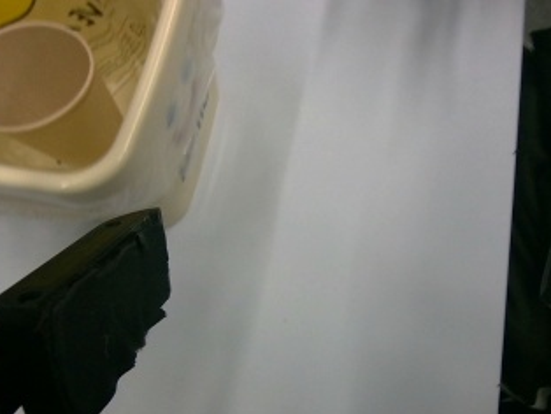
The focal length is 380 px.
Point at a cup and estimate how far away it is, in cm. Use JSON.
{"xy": [34, 95], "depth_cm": 25.7}
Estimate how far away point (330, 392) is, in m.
0.284
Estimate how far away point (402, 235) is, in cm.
31.7
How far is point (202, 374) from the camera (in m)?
0.276
